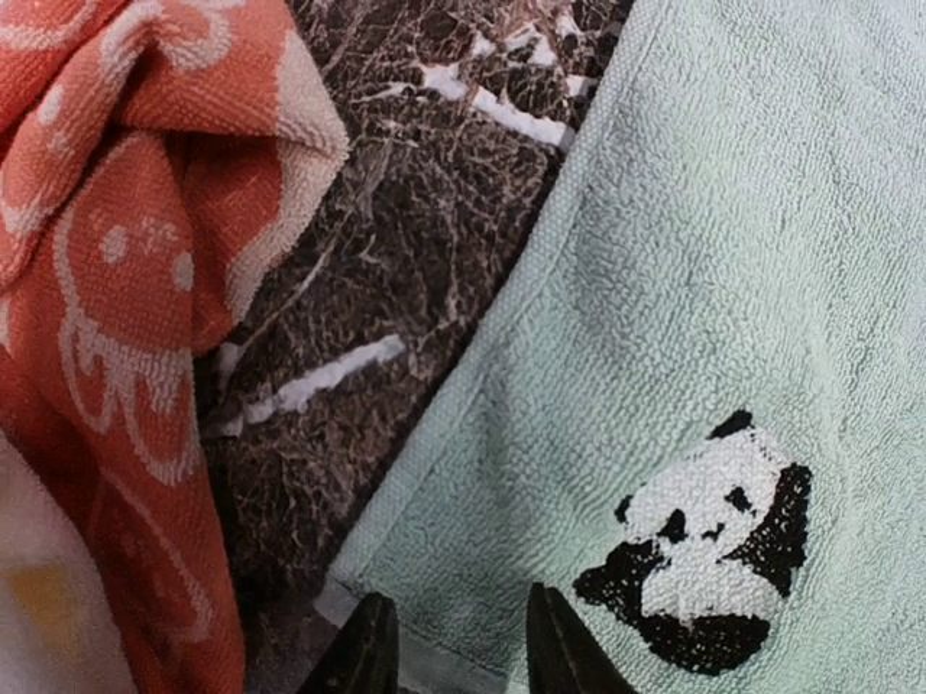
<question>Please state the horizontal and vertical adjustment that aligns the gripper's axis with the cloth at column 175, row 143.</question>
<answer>2.3 in left and 3.6 in up</answer>
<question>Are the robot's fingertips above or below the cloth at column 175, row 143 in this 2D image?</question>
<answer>below</answer>
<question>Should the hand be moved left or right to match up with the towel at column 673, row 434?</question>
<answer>right</answer>
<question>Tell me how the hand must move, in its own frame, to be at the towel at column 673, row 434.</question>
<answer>1.6 in right, 1.4 in up and 0.6 in forward</answer>
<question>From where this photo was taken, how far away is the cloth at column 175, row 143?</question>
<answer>3.4 in</answer>
